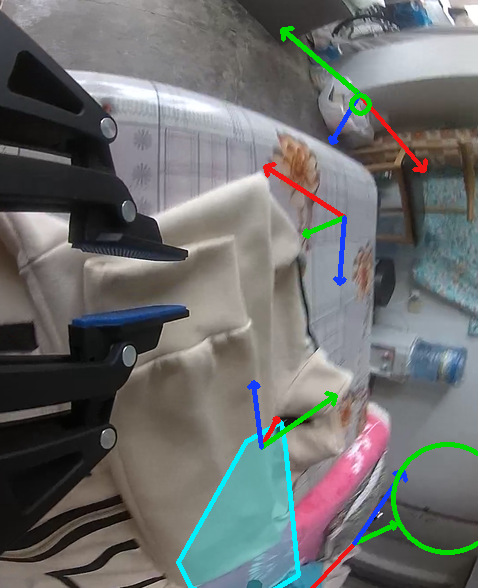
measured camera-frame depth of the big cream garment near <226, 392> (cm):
21.7
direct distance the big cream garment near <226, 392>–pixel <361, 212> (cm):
36.5
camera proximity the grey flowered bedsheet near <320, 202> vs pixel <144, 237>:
pixel <144, 237>
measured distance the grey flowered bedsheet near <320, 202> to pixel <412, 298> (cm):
165.7
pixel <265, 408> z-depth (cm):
25.7
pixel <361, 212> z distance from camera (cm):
41.2
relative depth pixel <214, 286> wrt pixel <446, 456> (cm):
-119.0
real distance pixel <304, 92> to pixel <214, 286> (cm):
129.1
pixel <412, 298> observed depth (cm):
157.4
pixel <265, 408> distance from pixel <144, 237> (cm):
22.4
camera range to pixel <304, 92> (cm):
100.8
